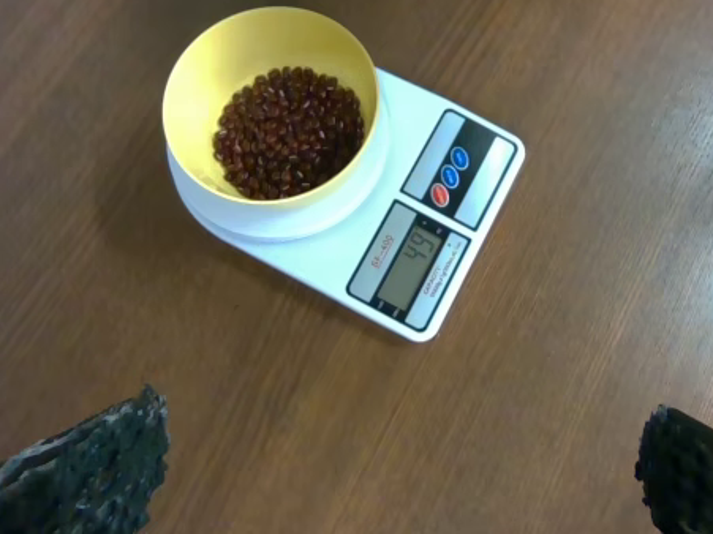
Wrist image vertical direction from the gripper's centerline for the bowl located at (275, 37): up
required lateral move for the scale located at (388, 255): left
left or right from the gripper to the bowl: left
the scale along-axis offset from the fingertips: 22 centimeters
